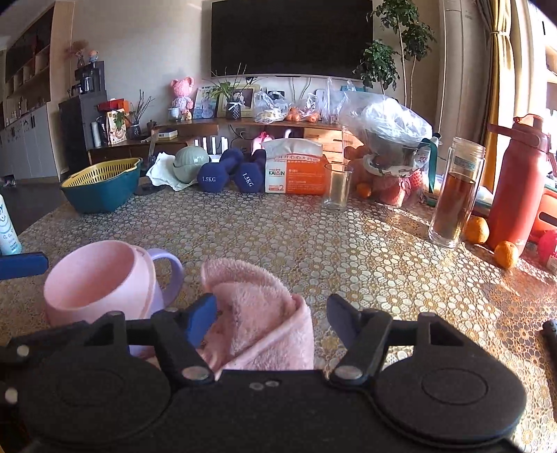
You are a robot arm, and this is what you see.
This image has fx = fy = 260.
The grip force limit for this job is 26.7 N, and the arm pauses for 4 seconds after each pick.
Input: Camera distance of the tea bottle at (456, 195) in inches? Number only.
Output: 12.7
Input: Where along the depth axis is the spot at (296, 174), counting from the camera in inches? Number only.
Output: 19.3
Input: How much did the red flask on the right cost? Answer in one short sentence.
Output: The photo can't tell me what the flask cost.
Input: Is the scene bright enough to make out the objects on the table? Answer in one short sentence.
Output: Yes, the scene is bright enough to see the objects clearly.
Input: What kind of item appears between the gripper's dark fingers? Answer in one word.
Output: Cloth
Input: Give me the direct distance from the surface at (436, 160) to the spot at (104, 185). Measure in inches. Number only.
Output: 23.7
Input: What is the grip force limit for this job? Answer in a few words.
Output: 26.7 N
